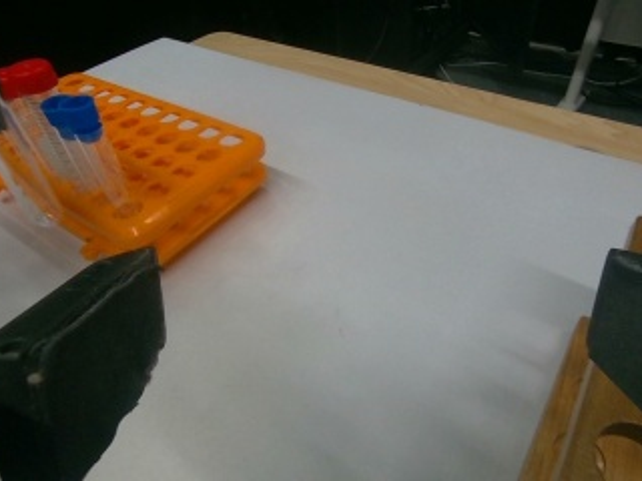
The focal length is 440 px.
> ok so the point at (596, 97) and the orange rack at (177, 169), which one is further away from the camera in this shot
The point at (596, 97).
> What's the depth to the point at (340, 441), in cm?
20.4 centimeters.
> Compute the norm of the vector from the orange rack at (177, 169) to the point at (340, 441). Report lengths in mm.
197 millimeters.
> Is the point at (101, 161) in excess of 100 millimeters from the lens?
Yep.
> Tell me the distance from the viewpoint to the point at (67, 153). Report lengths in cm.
24.7 centimeters.
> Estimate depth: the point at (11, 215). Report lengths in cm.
34.5 centimeters.
